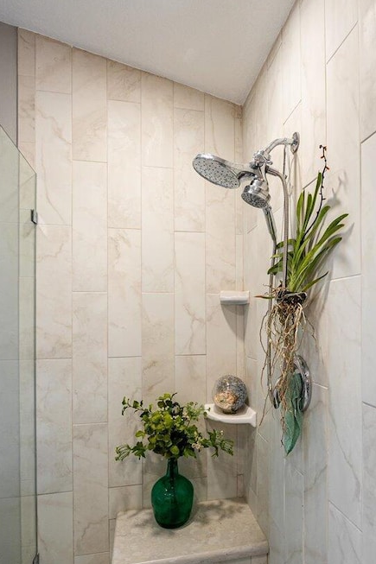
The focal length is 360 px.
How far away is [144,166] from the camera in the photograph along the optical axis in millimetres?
1444

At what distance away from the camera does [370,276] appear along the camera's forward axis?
63cm

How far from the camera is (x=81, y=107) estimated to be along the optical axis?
1408mm

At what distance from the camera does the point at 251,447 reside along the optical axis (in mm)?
1393

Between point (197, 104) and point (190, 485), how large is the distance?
1.47 metres

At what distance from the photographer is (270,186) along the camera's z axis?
1175mm

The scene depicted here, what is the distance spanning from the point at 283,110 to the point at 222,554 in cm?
138

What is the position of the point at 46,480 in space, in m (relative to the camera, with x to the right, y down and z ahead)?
(-0.51, 0.72, 1.35)

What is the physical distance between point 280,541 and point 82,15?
68.8 inches

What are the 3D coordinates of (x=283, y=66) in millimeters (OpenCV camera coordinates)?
(285, -641, 1058)

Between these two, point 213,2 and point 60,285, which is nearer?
point 213,2

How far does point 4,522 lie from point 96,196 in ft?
3.60

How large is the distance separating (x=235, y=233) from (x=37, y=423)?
3.44 ft

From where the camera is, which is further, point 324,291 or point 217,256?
point 217,256

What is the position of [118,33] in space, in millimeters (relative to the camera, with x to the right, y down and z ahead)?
(-229, -841, 1242)

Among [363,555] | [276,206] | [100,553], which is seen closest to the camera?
[363,555]

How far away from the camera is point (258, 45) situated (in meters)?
1.15

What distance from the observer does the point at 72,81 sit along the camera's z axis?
140cm

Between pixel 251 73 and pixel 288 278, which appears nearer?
pixel 288 278

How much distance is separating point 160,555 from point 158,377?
0.56 m

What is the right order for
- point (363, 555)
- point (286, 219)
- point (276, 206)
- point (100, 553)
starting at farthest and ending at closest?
1. point (100, 553)
2. point (276, 206)
3. point (286, 219)
4. point (363, 555)

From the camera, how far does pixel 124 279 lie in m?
1.42

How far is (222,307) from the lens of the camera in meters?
1.48
